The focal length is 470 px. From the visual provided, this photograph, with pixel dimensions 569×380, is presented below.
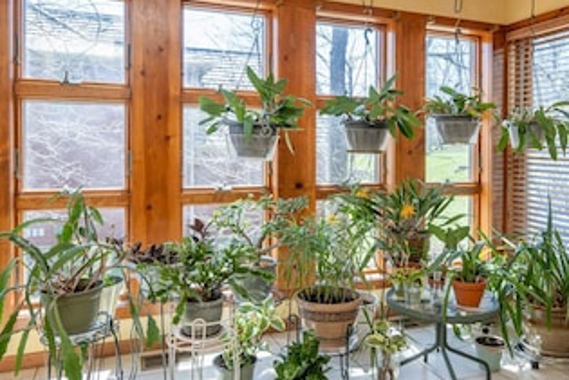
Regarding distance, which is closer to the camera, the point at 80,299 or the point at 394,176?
the point at 80,299

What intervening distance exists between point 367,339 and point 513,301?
86 cm

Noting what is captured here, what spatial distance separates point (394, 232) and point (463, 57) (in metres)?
1.96

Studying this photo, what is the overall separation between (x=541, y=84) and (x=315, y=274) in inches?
91.1

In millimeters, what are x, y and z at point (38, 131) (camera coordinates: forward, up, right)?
(2758, 344, -1369)

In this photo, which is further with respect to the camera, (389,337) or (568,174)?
(568,174)

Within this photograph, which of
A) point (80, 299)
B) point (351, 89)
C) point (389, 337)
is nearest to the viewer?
point (80, 299)

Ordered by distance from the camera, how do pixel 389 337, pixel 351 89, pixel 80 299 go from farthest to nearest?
pixel 351 89
pixel 389 337
pixel 80 299

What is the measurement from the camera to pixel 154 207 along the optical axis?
290 cm

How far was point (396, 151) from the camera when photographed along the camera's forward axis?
3331 mm

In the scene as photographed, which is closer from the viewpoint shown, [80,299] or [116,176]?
[80,299]

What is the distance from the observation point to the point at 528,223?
3.43 m

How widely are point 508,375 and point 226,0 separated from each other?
2.76m

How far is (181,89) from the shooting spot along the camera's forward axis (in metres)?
2.92

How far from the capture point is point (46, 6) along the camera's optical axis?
273 centimetres

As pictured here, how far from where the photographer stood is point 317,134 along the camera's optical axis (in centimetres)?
321

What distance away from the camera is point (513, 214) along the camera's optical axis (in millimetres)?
3549

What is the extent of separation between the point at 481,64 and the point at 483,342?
214cm

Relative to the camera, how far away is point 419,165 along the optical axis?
3.38 m

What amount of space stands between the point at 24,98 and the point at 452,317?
8.40ft

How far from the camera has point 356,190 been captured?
8.20 ft

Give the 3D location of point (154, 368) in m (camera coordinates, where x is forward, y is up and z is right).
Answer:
(2.79, -0.99, -0.71)

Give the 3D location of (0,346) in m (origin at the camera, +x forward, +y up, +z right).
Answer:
(1.38, -0.42, -0.76)
